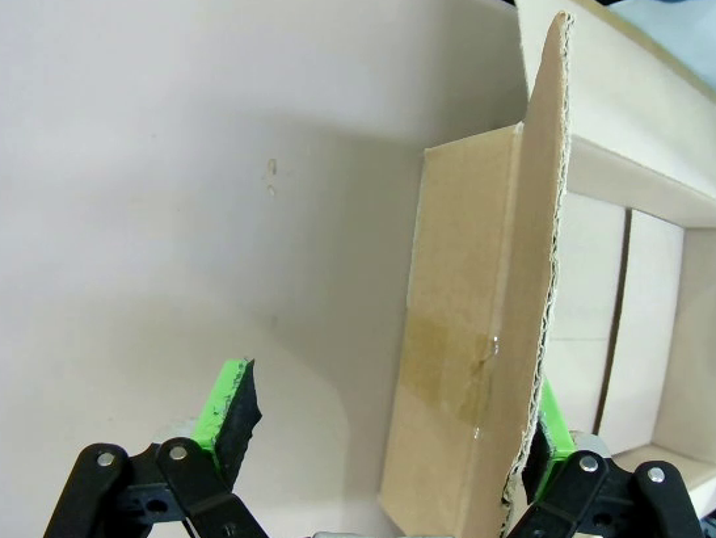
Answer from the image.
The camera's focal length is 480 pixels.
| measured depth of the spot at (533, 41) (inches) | 8.8 |
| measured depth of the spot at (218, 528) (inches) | 2.8 |
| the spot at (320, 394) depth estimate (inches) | 11.9 |
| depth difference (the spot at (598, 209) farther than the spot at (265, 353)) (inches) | 3.6 |
